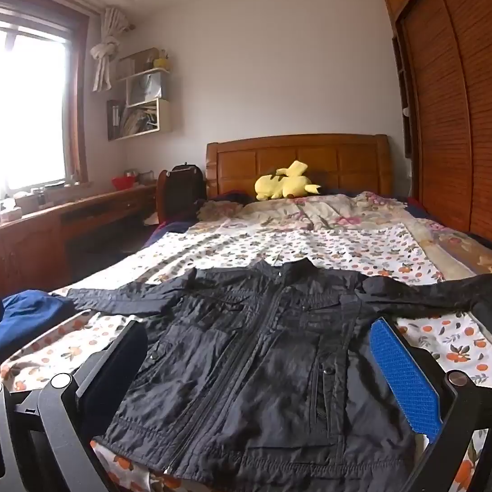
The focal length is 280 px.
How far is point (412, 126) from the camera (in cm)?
153.0
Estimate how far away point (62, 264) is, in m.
1.225
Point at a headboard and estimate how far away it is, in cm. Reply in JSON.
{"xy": [340, 161], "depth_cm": 201.5}
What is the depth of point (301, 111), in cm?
205.0
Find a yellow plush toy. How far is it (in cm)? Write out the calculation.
Location: (288, 183)
Endpoints: (255, 187), (306, 177)
Apparent size = √((306 - 255)² + (187 - 177)²) = 52 px
True size ≈ 37.6 cm
Distance from the camera = focal length · true size / apparent size = 280 · 37.6 / 52 = 202.5 cm
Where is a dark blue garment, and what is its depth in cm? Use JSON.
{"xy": [30, 311], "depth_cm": 52.3}
